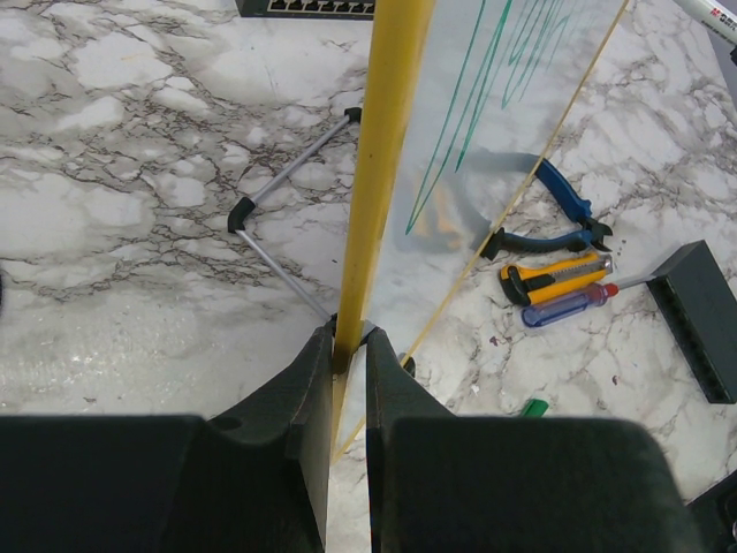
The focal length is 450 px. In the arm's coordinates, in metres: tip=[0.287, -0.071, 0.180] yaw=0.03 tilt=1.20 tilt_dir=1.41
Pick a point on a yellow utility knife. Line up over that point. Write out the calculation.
Yellow utility knife: pixel (527, 287)
Where the gripper would land: (252, 376)
Gap right in the image ≈ 0.227 m
Gap up in the image ≈ 0.081 m
Image right, in the arm's axes = (cos(yaw), sin(yaw)) = (cos(0.03), sin(0.03)) = (1.000, 0.030)
Image up, in the arm's axes = (-sin(yaw), cos(yaw)) = (-0.030, 1.000)
Move = gap right × image right + gap up × image up = 0.227 × (1.000, 0.030) + 0.081 × (-0.030, 1.000) = (0.225, 0.088) m
Goal = tip + move = (0.287, -0.071) + (0.225, 0.088) = (0.512, 0.017) m
Length of the move = √(0.225² + 0.088²) = 0.242 m
Lined up before moving (within 0.02 m)? 0.242 ≥ 0.02, so no
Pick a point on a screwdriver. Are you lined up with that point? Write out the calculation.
Screwdriver: pixel (544, 313)
Where the gripper would land: (252, 376)
Gap right in the image ≈ 0.248 m
Gap up in the image ≈ 0.061 m
Image right, in the arm's axes = (cos(yaw), sin(yaw)) = (cos(0.03), sin(0.03)) = (1.000, 0.030)
Image up, in the arm's axes = (-sin(yaw), cos(yaw)) = (-0.030, 1.000)
Move = gap right × image right + gap up × image up = 0.248 × (1.000, 0.030) + 0.061 × (-0.030, 1.000) = (0.246, 0.068) m
Goal = tip + move = (0.287, -0.071) + (0.246, 0.068) = (0.533, -0.003) m
Length of the move = √(0.246² + 0.068²) = 0.255 m
Lined up (within 0.02 m)? 0.255 ≥ 0.02, so no
